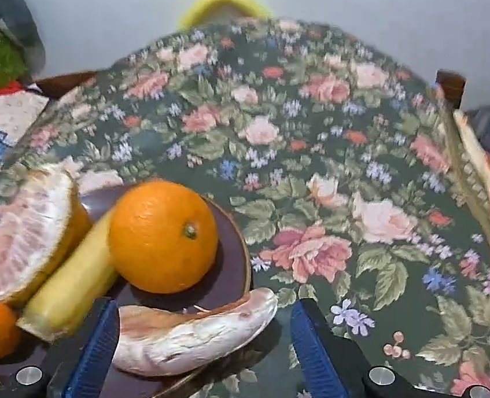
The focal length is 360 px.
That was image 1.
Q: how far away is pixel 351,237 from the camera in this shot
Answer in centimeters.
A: 25.6 cm
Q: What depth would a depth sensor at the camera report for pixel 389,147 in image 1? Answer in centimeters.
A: 35.2 cm
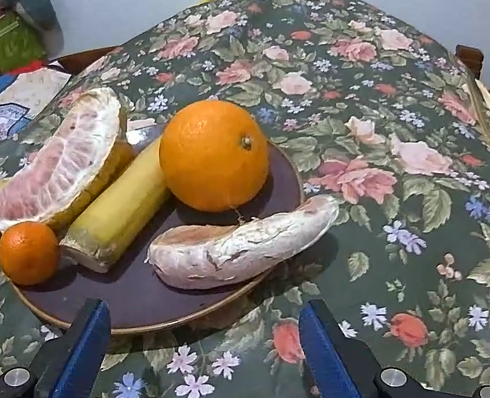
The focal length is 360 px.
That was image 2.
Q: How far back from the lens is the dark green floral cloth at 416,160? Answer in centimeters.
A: 26.6 cm
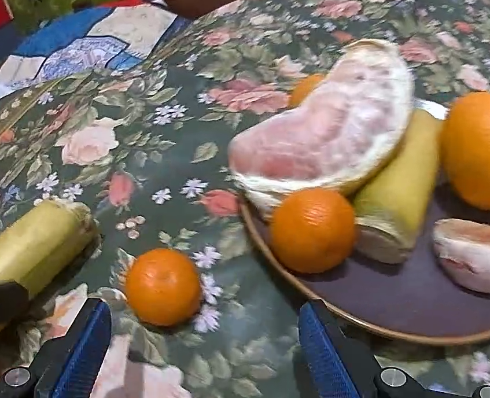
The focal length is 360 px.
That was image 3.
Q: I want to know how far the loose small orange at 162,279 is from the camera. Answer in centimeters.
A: 14.1 cm
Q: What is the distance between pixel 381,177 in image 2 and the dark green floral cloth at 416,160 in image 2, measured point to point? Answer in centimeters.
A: 5.3 cm
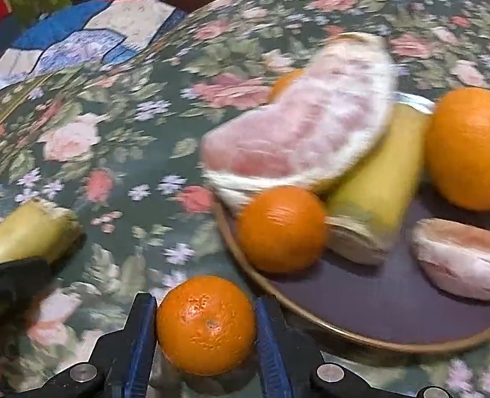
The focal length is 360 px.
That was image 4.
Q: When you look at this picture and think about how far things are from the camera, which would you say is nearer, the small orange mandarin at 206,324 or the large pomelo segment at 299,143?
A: the small orange mandarin
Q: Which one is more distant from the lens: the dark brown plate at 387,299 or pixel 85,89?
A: pixel 85,89
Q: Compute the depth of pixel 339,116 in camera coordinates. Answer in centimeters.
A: 15.7 cm
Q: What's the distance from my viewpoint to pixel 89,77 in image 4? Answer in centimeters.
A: 30.2 cm
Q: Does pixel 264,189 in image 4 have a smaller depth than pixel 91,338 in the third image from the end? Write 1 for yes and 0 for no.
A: 0
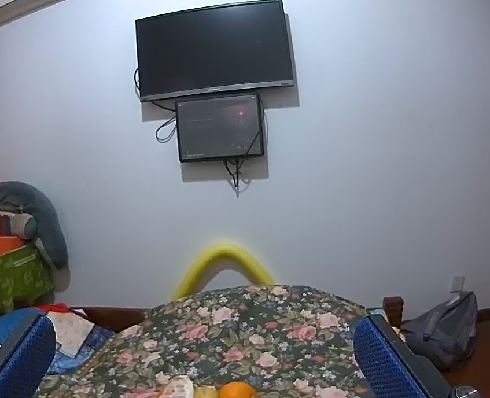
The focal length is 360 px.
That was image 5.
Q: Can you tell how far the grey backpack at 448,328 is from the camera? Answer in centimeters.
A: 132.8 cm
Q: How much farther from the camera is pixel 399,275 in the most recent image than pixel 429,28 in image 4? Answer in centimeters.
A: 133.3 cm
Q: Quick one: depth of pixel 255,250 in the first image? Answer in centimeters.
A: 24.5 cm
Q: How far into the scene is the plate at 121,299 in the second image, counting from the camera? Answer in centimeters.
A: 17.3 cm
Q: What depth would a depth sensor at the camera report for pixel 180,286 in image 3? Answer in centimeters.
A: 14.3 cm
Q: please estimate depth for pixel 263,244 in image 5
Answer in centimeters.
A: 171.9 cm
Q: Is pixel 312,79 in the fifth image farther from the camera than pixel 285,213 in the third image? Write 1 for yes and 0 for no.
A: 1
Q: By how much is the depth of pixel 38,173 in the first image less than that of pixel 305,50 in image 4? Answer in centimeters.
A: 12.9 cm
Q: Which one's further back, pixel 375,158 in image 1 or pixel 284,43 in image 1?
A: pixel 284,43 in image 1
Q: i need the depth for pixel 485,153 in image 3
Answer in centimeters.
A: 15.1 cm
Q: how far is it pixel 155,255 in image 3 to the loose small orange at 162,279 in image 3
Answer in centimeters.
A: 1.3 cm
